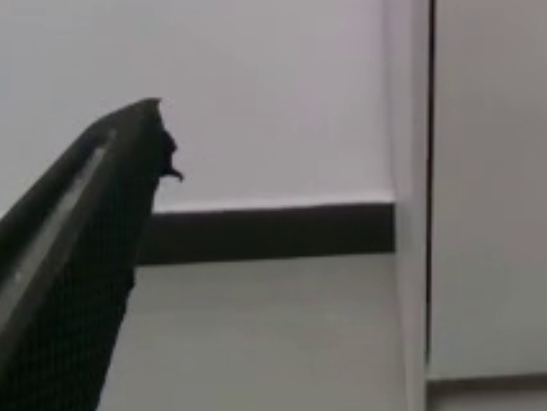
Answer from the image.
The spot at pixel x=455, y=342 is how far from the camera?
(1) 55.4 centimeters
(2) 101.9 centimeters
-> (1) 55.4 centimeters
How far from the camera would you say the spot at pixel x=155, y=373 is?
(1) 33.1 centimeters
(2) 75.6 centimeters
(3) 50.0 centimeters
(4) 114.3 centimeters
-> (2) 75.6 centimeters
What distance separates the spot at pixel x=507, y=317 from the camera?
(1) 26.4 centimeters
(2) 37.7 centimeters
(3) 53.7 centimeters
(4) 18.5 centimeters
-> (3) 53.7 centimeters
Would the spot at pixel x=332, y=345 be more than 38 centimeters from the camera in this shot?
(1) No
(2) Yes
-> (2) Yes
